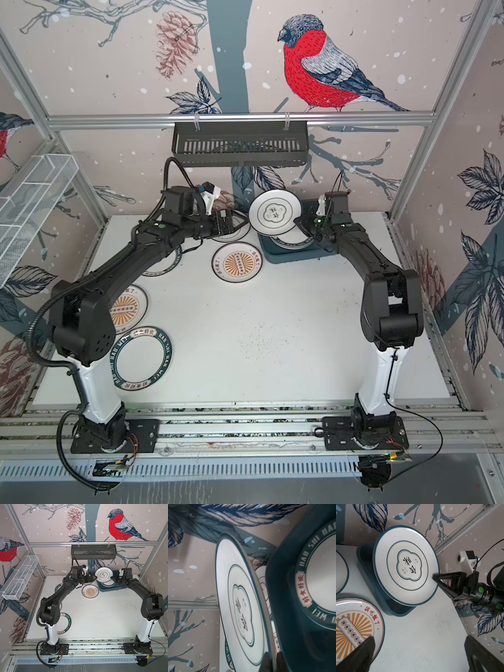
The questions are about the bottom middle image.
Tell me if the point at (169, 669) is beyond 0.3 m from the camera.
yes
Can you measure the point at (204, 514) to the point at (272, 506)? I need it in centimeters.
They're about 14 cm apart.
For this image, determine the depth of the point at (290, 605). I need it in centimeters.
28 cm.
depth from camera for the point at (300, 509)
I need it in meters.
Approximately 0.25 m.
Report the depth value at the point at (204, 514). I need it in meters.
0.28 m, roughly.
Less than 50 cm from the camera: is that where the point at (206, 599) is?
no
